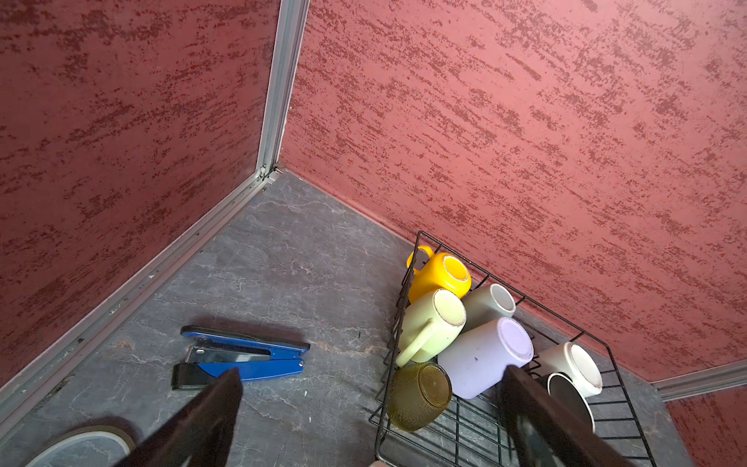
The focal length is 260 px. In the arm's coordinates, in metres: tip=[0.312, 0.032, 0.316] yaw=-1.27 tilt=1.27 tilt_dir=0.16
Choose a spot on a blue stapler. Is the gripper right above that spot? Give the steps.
Blue stapler: pixel (242, 355)
Where the gripper would land: below the image
Gap right in the image ≈ -0.046 m
Gap up in the image ≈ 0.099 m
Image right, in the arm's axes = (cos(yaw), sin(yaw)) = (cos(-1.27), sin(-1.27)) = (0.296, -0.955)
Image up, in the arm's axes = (-sin(yaw), cos(yaw)) = (0.955, 0.296)
Move = gap right × image right + gap up × image up = -0.046 × (0.296, -0.955) + 0.099 × (0.955, 0.296) = (0.081, 0.073) m
Goal = tip + move = (0.312, 0.032) + (0.081, 0.073) = (0.393, 0.105) m
Length of the move = √(0.081² + 0.073²) = 0.109 m
Lined up (within 0.02 m)? 0.109 ≥ 0.02, so no
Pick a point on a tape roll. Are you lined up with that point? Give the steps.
Tape roll: pixel (81, 445)
Where the gripper would land: below the image
Gap right in the image ≈ -0.161 m
Gap up in the image ≈ 0.011 m
Image right, in the arm's axes = (cos(yaw), sin(yaw)) = (cos(-1.27), sin(-1.27)) = (0.296, -0.955)
Image up, in the arm's axes = (-sin(yaw), cos(yaw)) = (0.955, 0.296)
Move = gap right × image right + gap up × image up = -0.161 × (0.296, -0.955) + 0.011 × (0.955, 0.296) = (-0.037, 0.157) m
Goal = tip + move = (0.312, 0.032) + (-0.037, 0.157) = (0.275, 0.189) m
Length of the move = √((-0.037)² + 0.157²) = 0.161 m
Lined up (within 0.02 m)? 0.161 ≥ 0.02, so no
